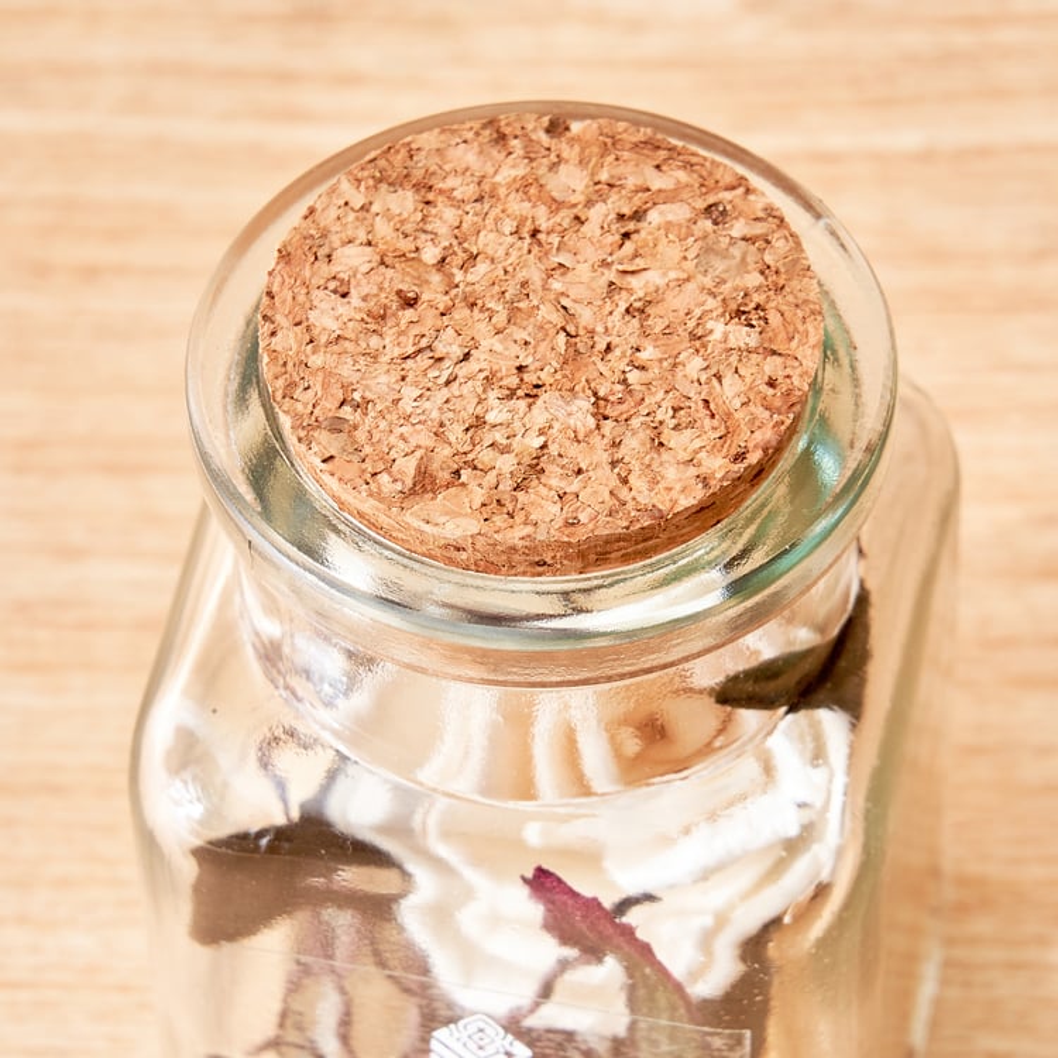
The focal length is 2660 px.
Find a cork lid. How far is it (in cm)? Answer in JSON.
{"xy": [539, 342], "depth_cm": 19.9}
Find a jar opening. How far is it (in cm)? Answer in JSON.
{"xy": [555, 604], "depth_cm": 19.2}
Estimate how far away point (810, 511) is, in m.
0.20
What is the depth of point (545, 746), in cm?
20.6
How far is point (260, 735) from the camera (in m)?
0.22
